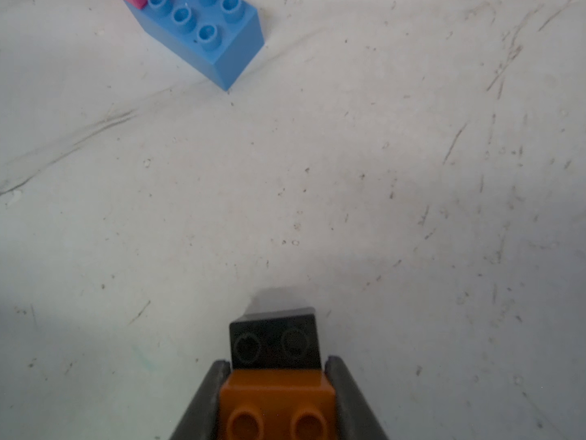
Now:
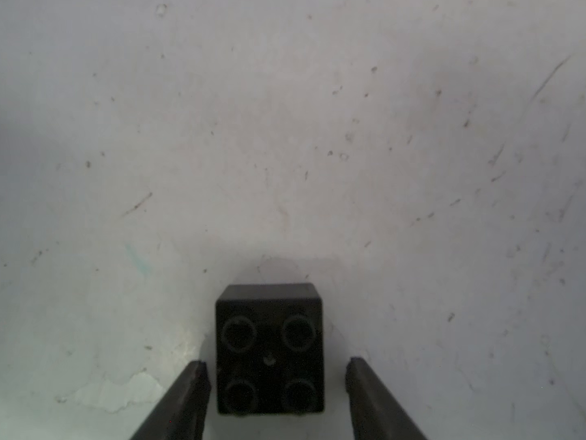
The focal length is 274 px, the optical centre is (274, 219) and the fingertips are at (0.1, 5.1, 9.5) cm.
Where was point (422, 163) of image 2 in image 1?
[361, 235]
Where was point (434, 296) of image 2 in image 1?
[399, 353]
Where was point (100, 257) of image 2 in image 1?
[115, 361]
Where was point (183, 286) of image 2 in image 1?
[180, 377]
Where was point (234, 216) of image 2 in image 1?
[214, 308]
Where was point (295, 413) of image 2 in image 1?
out of view
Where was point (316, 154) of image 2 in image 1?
[273, 244]
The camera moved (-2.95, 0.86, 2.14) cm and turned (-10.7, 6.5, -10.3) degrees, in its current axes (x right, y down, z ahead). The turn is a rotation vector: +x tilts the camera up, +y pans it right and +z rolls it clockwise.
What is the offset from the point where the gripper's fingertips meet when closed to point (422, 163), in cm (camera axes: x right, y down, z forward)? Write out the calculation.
In image 1: (361, 235)
Lens distortion: small
With the camera's turn undone = (361, 235) rotated by (10.7, -6.5, 10.3) degrees = (328, 196)
Shift in x = 328 - 422 = -94 px
Pixels from centre = 328 - 274 = 54 px
Depth = (focal length · move right - pixels from centre · move ahead) / shift = (274 · (-2.95) - 54 · 2.14) / (-94) = (-808.3 - 115.56) / (-94) = -923.86 / (-94) = 9.8 cm
Right of the camera = (x - centre x) · depth / focal length = (422 - 274) · 9.8 / 274 = 5.3 cm
Down from the camera = (y - centre y) · depth / focal length = (163 - 219) · 9.8 / 274 = -2.0 cm
Offset = (right, down, depth) - fingertips = (5.3, -2.0, 9.8) - (0.1, 5.1, 9.5) = (5.2, -7.1, 0.3) cm
Between the fingers? no
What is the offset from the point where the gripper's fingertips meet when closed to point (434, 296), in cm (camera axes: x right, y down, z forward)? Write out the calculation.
In image 1: (399, 353)
Lens distortion: small
With the camera's turn undone = (399, 353) rotated by (10.7, -6.5, 10.3) degrees = (337, 306)
Shift in x = 337 - 434 = -97 px
Pixels from centre = 337 - 274 = 63 px
Depth = (focal length · move right - pixels from centre · move ahead) / shift = (274 · (-2.95) - 63 · 2.14) / (-97) = (-808.3 - 134.82) / (-97) = -943.12 / (-97) = 9.7 cm
Right of the camera = (x - centre x) · depth / focal length = (434 - 274) · 9.7 / 274 = 5.7 cm
Down from the camera = (y - centre y) · depth / focal length = (296 - 219) · 9.7 / 274 = 2.7 cm
Offset = (right, down, depth) - fingertips = (5.7, 2.7, 9.7) - (0.1, 5.1, 9.5) = (5.6, -2.4, 0.2) cm
Between the fingers? no
